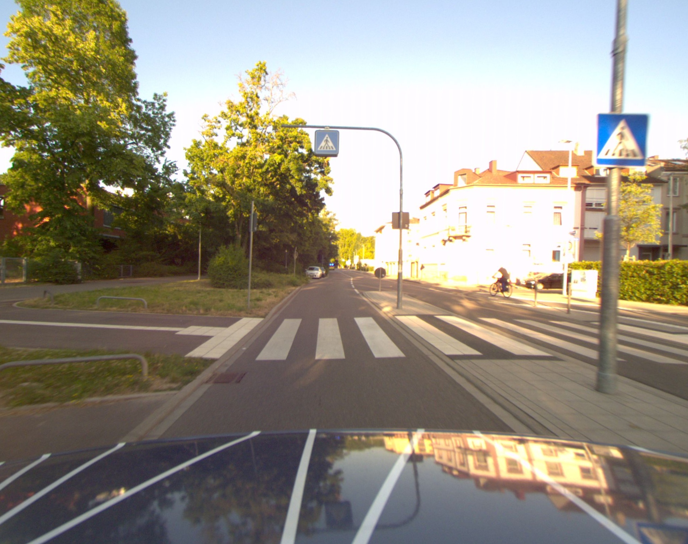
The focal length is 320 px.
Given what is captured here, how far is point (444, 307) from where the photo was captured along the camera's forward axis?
41.3 ft

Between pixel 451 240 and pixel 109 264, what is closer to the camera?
pixel 109 264

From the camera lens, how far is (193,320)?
8899 millimetres

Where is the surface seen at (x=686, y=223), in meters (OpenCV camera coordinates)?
(34.64, -4.97, 36.27)

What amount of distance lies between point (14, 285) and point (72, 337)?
14.3 meters

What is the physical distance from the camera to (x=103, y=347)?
5.82 meters

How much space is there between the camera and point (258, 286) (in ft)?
58.3

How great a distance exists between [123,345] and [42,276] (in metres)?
15.9

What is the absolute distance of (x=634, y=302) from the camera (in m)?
15.6

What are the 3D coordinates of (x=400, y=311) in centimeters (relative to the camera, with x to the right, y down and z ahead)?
(178, 132, 1086)

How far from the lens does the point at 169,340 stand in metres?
6.67

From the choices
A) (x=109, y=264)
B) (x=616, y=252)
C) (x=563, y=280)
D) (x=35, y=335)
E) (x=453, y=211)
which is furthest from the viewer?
(x=616, y=252)

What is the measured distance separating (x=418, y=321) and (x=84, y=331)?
27.7 ft

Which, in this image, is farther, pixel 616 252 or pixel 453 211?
pixel 616 252

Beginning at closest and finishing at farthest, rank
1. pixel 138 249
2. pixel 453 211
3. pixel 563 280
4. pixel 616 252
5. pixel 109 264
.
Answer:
1. pixel 563 280
2. pixel 109 264
3. pixel 138 249
4. pixel 453 211
5. pixel 616 252

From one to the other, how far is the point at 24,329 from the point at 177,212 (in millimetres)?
12206

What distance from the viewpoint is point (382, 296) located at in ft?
51.0

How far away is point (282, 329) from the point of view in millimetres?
8328

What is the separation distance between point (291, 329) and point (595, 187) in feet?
130

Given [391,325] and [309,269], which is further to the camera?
[309,269]

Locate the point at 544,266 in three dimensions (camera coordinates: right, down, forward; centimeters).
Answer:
(1874, -51, 3229)

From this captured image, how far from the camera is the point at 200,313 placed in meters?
9.58

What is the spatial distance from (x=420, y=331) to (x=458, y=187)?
27860 millimetres
